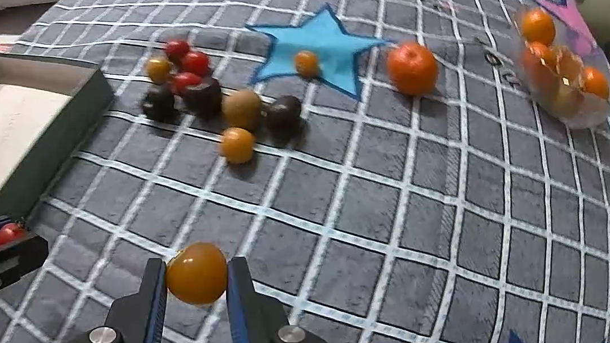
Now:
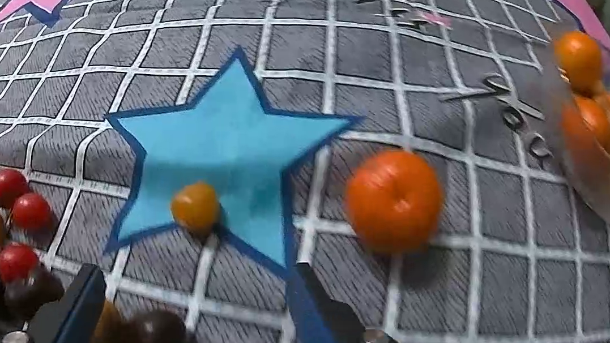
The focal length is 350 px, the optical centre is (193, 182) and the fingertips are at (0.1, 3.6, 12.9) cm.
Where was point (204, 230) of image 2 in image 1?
[310, 76]
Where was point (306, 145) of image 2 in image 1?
[366, 45]
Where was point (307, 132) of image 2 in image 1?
[366, 42]
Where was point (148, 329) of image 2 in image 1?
[283, 107]
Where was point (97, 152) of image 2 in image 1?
[245, 37]
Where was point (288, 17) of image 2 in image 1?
out of view
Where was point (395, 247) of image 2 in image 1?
[413, 88]
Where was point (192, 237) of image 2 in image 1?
[303, 78]
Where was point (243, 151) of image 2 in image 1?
[332, 44]
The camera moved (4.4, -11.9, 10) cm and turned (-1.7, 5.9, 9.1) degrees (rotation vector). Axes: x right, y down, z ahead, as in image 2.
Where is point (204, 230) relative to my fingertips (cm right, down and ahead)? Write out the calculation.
Match in image 1: (310, 76)
Lens distortion: too large to triangulate
Depth by eye ≈ 15.0 cm
Right of the camera = (x − centre x) × depth ÷ focal length = (204 − 193) × 15.0 ÷ 350 = 0.5 cm
Down from the camera = (y − centre y) × depth ÷ focal length = (230 − 182) × 15.0 ÷ 350 = 2.1 cm
From the fingertips = (right, down, depth) − fingertips = (0.5, 2.1, 15.0) − (0.1, 3.6, 12.9) = (0.4, -1.5, 2.1) cm
If I closed now, would that point be between the fingertips? no
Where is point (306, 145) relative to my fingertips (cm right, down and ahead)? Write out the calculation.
Match in image 1: (366, 45)
Lens distortion: too large to triangulate
Depth by eye ≈ 14.7 cm
Right of the camera ≈ 4.9 cm
Down from the camera ≈ -1.6 cm
From the fingertips = (right, down, depth) − fingertips = (4.9, -1.6, 14.7) − (0.1, 3.6, 12.9) = (4.8, -5.2, 1.8) cm
If I closed now, would that point be between the fingertips? no
